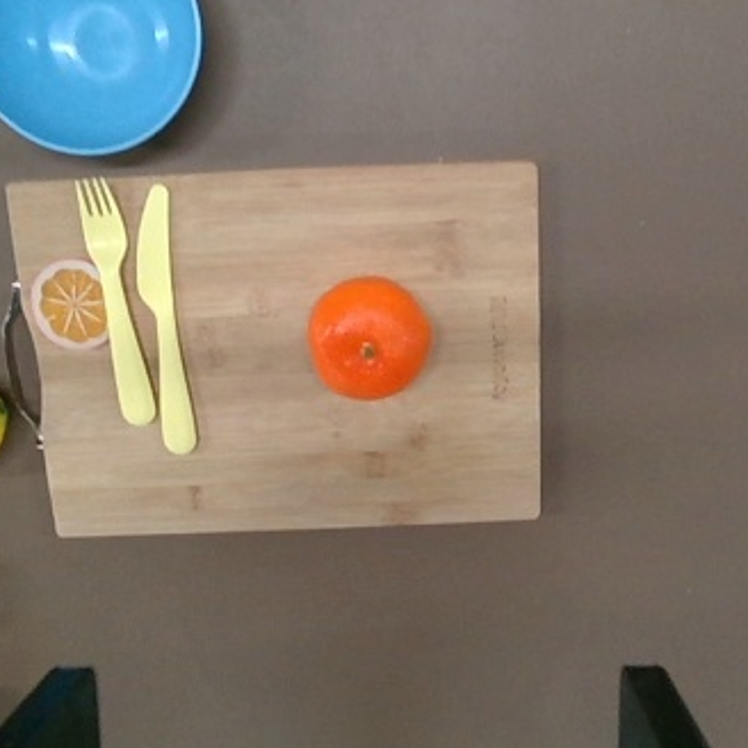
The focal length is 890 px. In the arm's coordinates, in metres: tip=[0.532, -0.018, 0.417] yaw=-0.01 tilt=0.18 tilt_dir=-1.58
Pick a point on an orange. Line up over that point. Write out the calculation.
Orange: pixel (372, 331)
Going straight down, the gripper lands at: (399, 288)
Error right in the image ≈ -0.016 m
Error up in the image ≈ -0.020 m
Image right, in the arm's axes = (cos(yaw), sin(yaw)) = (cos(-0.01), sin(-0.01)) = (1.000, -0.010)
Image up, in the arm's axes = (-sin(yaw), cos(yaw)) = (0.010, 1.000)
Move = error right · image right + error up · image up = -0.016 · (1.000, -0.010) + (-0.020) · (0.010, 1.000) = (-0.016, -0.020) m
Target = tip + move = (0.532, -0.018) + (-0.016, -0.020) = (0.516, -0.038) m
Length of the move = √((-0.016)² + (-0.020)²) = 0.026 m
Already lined up (within 0.02 m)? 0.026 ≥ 0.02, so no
